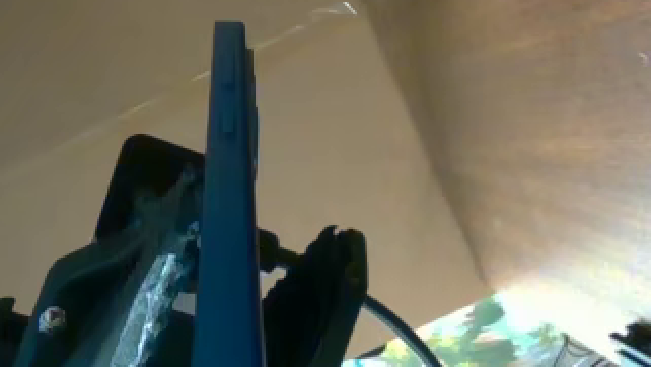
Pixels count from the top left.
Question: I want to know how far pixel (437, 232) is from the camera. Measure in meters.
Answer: 0.840 meters.

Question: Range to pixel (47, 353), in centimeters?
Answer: 14.8 centimeters.

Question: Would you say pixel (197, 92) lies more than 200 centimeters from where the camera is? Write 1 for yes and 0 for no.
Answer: 0

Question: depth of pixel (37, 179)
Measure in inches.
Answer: 30.4 inches.

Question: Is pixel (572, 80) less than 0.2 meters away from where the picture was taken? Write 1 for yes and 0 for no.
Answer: 0

